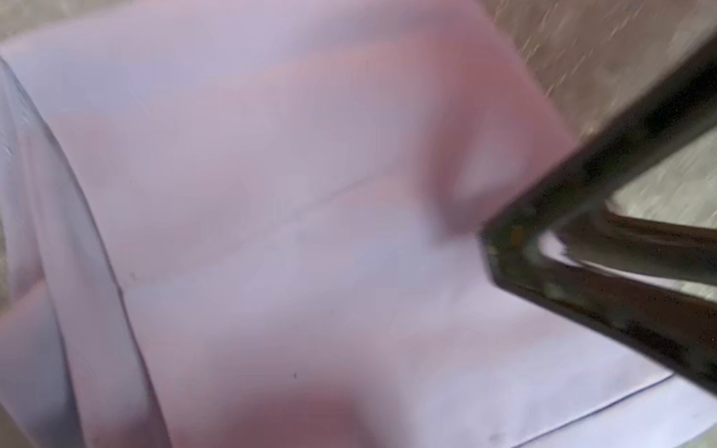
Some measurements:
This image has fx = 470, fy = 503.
Q1. How far off is the spot at pixel (89, 132) from whoever took this picture? No need to be exact.
A1. 0.15 metres

Q2. Which sits further from the lens, the spot at pixel (421, 409) or the spot at pixel (611, 336)?
A2. the spot at pixel (421, 409)

Q3. How much further from the lens than the spot at pixel (270, 307) is the spot at pixel (213, 115)? No need to be exact.
A3. 0.02 metres

